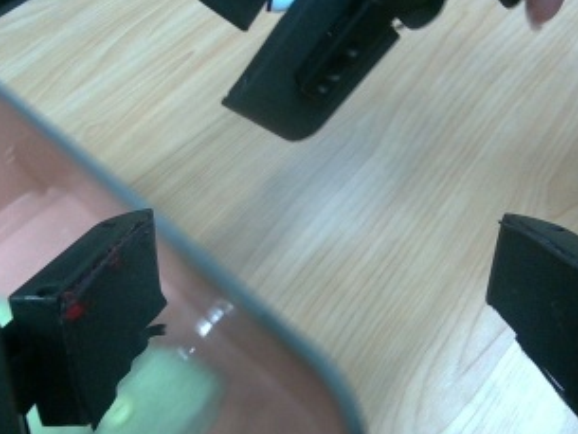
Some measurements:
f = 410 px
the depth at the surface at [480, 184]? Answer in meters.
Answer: Estimated at 0.25 meters.
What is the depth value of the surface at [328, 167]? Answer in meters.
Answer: Close to 0.27 meters.
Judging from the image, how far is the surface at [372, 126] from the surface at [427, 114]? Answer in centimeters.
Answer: That's roughly 4 centimeters.
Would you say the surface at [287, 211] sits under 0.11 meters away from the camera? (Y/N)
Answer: N
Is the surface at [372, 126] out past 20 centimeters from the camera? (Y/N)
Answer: Y
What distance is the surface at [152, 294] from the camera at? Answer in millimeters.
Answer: The surface at [152, 294] sits about 91 millimeters away.
